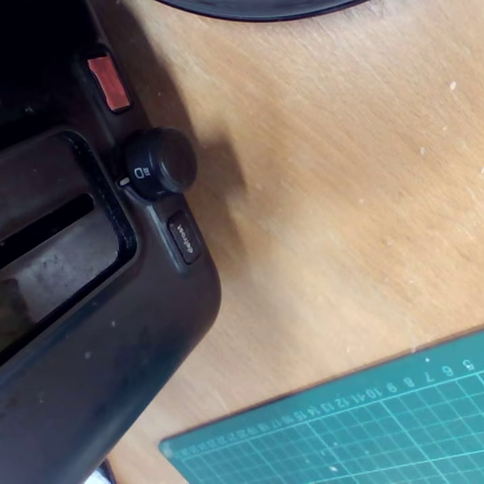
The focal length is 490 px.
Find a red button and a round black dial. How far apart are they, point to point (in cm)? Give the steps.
Red button: at (109, 82), depth: about 26.2 cm
Round black dial: at (159, 163), depth: about 25.0 cm
Difference in the image plane: about 5.3 cm
Depth difference = 26.2 - 25.0 = 1.2 cm
Total distance = sqrt(difference in the image plane^2 + depth difference^2) = sqrt(5.3^2 + 1.2^2) = 5.4 cm
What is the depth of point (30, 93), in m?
0.225
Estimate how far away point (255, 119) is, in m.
0.298
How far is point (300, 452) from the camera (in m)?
0.428
